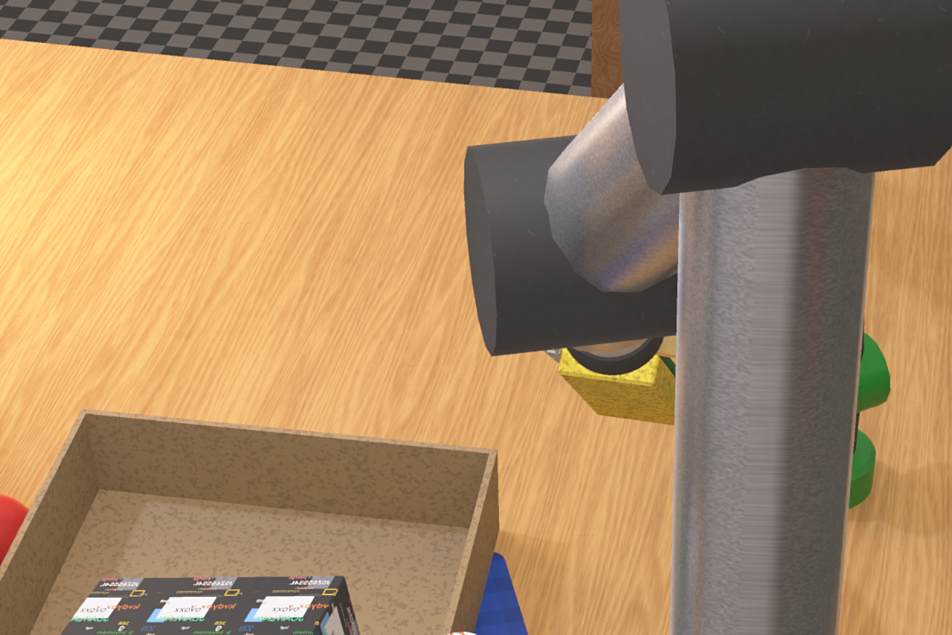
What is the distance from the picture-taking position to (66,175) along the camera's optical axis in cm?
185.5

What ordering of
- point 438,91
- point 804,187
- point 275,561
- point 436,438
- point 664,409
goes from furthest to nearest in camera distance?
point 438,91
point 436,438
point 275,561
point 664,409
point 804,187

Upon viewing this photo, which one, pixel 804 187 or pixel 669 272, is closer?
pixel 804 187

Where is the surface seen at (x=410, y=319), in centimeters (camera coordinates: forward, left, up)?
(167.2, 5.3, -0.2)

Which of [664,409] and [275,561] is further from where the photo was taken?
[275,561]

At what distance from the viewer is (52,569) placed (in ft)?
4.688

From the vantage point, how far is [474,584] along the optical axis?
1.373 metres

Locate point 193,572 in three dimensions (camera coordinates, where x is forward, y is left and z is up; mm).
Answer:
(1440, 197, -178)

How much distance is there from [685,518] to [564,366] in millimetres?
333

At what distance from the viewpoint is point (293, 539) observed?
1.465 m

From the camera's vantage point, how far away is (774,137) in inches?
32.30

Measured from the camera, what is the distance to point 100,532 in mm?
1476

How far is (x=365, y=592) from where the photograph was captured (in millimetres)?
1420

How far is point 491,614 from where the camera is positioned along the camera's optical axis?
1405mm

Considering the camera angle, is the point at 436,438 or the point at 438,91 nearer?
the point at 436,438

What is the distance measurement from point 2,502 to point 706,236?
2.289 ft

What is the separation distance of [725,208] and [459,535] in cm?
64.3

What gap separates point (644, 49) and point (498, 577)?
25.65 inches

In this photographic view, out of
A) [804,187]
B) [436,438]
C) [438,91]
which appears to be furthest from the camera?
[438,91]

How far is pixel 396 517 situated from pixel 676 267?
0.527 m

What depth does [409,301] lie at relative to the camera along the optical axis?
1691mm

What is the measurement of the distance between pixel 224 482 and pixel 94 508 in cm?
9.8

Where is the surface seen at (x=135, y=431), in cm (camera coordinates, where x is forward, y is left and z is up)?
(147.1, 24.1, -8.1)
